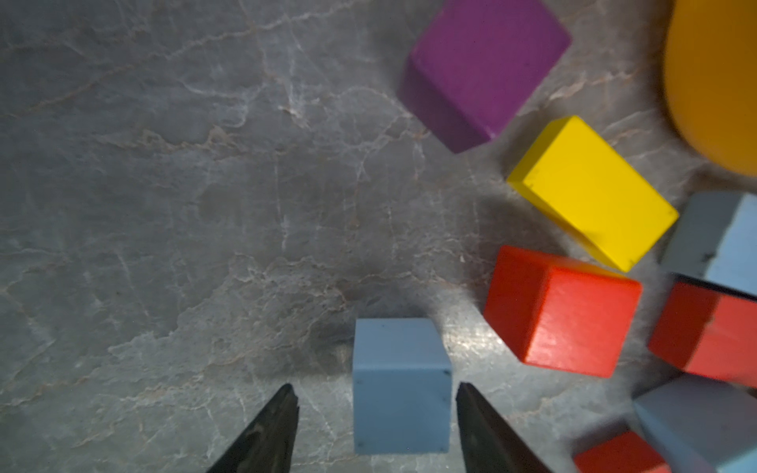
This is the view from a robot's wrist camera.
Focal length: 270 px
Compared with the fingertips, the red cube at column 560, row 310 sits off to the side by 2.1 inches right.
